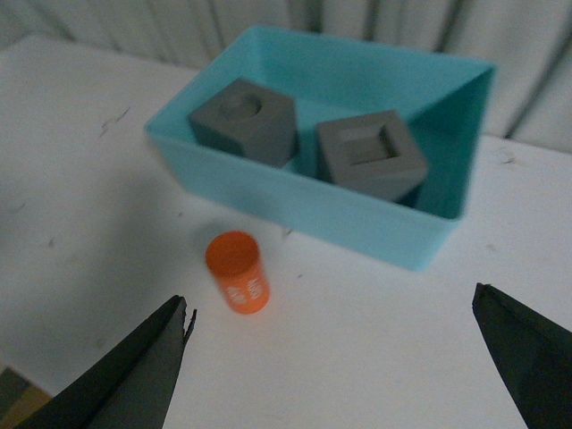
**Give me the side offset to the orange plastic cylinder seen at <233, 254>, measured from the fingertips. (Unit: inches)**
2.1 in left, more or less.

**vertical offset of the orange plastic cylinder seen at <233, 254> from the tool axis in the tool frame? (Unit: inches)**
The TCP, moving up or down in the gripper's frame to center on the orange plastic cylinder seen at <233, 254>, needs to go 4.1 in down.

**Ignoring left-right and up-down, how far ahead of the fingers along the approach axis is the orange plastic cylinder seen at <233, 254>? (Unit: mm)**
The orange plastic cylinder seen at <233, 254> is 166 mm ahead.

